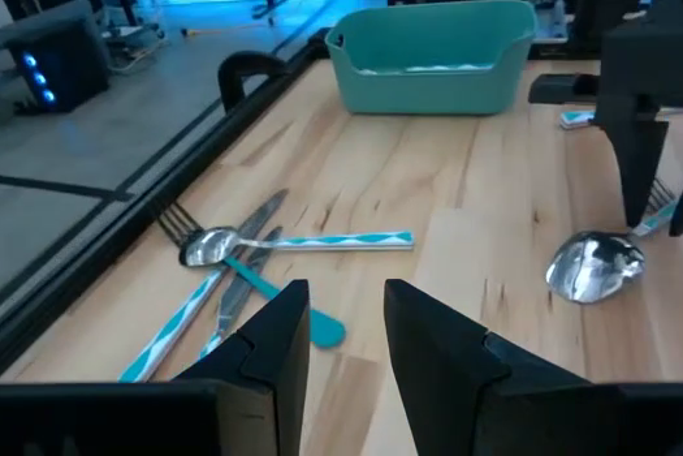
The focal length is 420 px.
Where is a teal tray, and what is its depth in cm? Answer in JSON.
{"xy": [429, 59], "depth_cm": 51.0}
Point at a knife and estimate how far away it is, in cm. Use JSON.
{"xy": [150, 358], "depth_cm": 24.6}
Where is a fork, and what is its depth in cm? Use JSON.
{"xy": [181, 228], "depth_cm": 34.7}
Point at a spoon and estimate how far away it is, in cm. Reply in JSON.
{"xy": [597, 265], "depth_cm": 25.4}
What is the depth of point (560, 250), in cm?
27.2
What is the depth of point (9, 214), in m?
1.983
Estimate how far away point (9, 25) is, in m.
2.690
